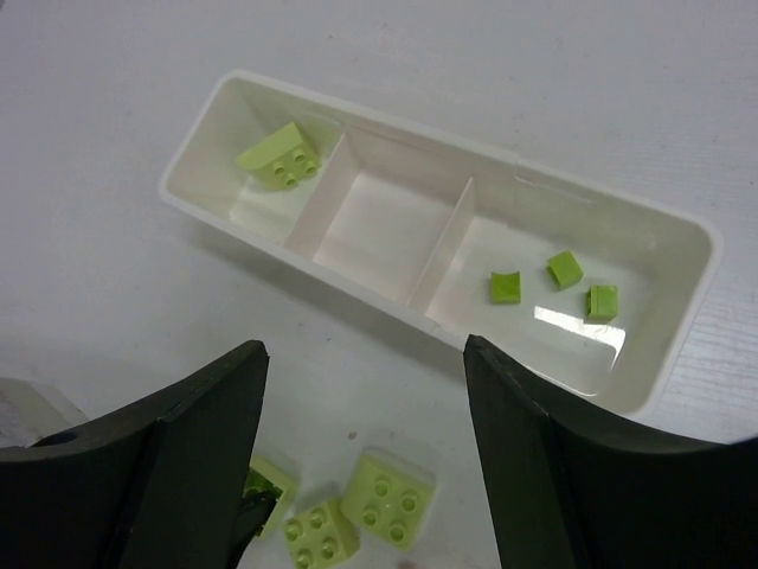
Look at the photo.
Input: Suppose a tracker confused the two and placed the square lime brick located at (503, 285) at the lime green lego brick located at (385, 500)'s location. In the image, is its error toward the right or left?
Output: left
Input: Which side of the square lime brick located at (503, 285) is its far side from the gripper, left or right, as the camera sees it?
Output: right
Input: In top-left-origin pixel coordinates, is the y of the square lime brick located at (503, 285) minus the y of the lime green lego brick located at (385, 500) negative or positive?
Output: negative
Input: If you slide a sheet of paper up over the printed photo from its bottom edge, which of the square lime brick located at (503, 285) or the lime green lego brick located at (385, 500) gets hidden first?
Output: the lime green lego brick
